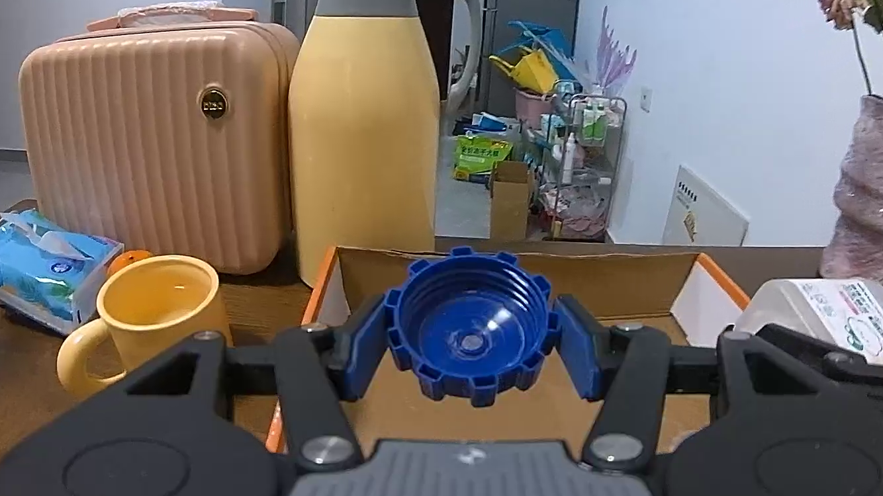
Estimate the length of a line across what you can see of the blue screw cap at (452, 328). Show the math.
True size ≈ 4.6 cm
Opposite edges: (387, 330), (554, 326)
Size in the image = √((554 − 387)² + (330 − 326)²) = 167 px
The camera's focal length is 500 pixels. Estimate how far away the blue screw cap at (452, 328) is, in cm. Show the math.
Depth = focal length × true size ÷ size in the image = 500 × 4.6 ÷ 167 = 13.8 cm
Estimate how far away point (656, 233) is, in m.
1.654
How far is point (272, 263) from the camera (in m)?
0.483
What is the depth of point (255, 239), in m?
0.422
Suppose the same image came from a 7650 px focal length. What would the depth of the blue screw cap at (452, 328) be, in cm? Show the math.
Depth = focal length × true size ÷ size in the image = 7650 × 4.6 ÷ 167 = 210.7 cm
